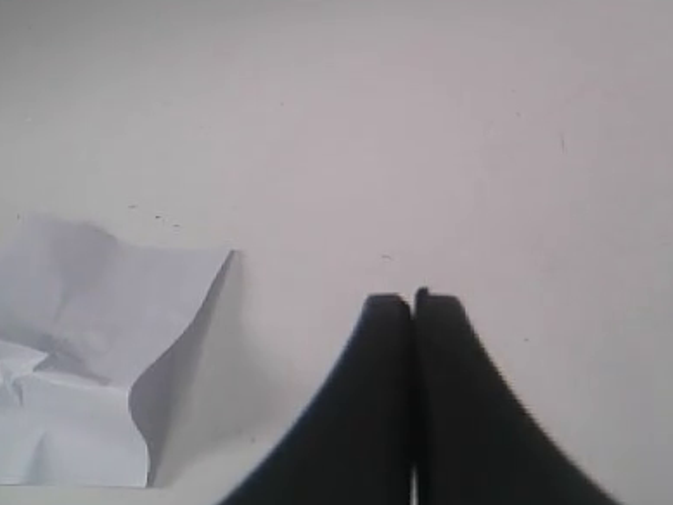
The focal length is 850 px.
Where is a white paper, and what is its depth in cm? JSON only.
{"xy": [33, 365], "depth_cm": 36.0}
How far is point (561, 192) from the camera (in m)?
0.450
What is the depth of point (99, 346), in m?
0.379
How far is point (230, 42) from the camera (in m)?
0.542
